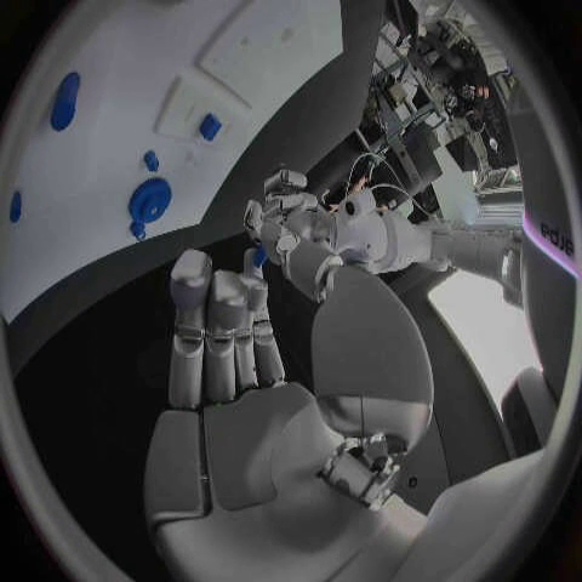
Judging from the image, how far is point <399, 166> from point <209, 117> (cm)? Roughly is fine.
132 cm.
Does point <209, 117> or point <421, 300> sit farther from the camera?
Point <421, 300>.
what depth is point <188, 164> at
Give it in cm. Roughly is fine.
18 cm.
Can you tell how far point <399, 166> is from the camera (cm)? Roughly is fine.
89 cm.
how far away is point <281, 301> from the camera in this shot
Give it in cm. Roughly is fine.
139 cm.
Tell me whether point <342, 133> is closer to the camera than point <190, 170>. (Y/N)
N.
